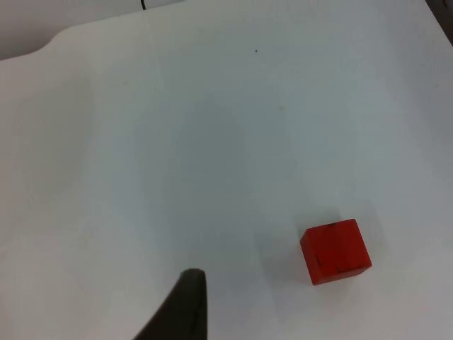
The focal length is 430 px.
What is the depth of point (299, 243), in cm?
46.8
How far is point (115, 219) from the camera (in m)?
0.48
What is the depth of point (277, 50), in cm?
57.0
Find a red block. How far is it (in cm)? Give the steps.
Position in the image: (335, 254)
Opposite edges: (305, 260), (363, 242)
Span in pixels = √((363 − 305)² + (260 − 242)²) = 61 px
Real span ≈ 6.2 cm
Distance = focal length × real span / span in pixels = 430 × 6.2 / 61 = 43.7 cm
